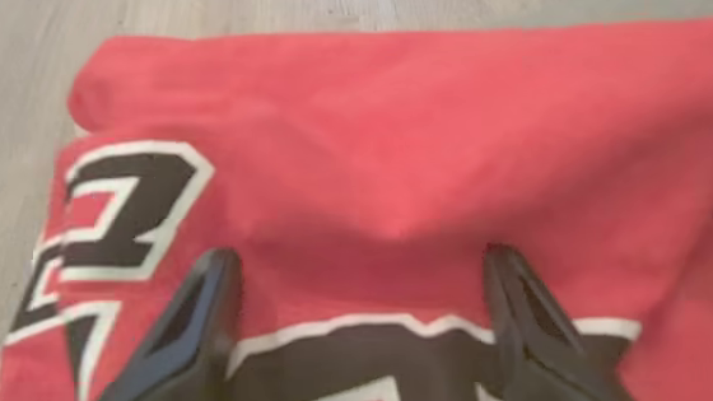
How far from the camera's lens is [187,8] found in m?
1.03

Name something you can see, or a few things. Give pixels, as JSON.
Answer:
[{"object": "garment", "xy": [434, 124]}]

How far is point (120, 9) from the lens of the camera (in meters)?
1.08

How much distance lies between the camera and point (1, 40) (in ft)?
3.76

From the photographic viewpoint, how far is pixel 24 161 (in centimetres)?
92.8

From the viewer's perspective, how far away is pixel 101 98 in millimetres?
127

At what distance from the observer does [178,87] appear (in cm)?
12.1

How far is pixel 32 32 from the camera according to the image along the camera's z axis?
3.707ft
